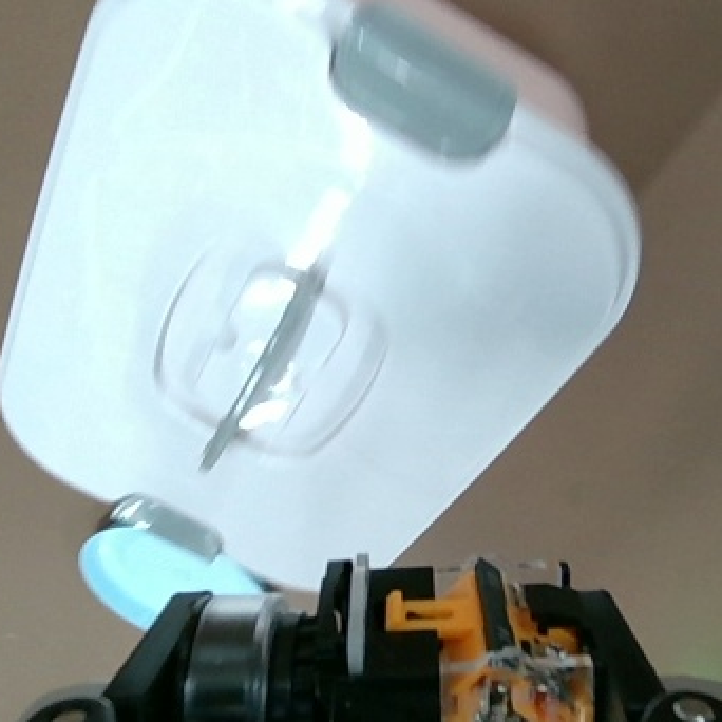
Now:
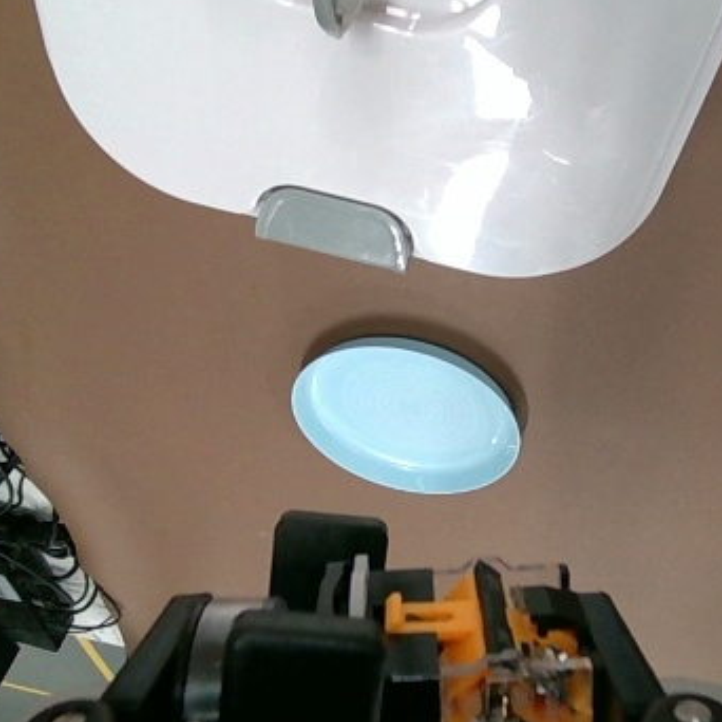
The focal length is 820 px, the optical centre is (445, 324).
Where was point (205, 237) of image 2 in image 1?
hidden
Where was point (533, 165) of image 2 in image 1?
[315, 534]
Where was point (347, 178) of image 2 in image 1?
[190, 504]
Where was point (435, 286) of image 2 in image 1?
hidden
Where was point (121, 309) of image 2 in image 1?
out of view
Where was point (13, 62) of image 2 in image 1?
out of view
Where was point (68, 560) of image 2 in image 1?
out of view
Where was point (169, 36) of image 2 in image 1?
[95, 402]
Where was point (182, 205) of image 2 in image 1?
hidden
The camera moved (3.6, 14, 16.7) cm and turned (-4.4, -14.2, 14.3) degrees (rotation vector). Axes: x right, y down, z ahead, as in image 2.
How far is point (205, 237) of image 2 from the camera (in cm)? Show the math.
Same point in image 1: hidden, so can't triangulate
Depth by eye ≈ 57.7 cm
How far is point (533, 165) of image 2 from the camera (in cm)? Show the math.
Same point in image 1: (315, 534)
Lens distortion: small
Without the rotation = (315, 534) rotated by (4.4, 14.2, -14.3) degrees = (565, 468)
Shift in y = 468 - 165 = 303 px
Pixels from centre = 468 - 324 = 144 px
Depth = (focal length * move down - pixels from centre * move ahead) / shift = (820 * 14 - 144 * 16.7) / 303 = (11480 - 2404.8) / 303 = 9075.2 / 303 = 30.0 cm
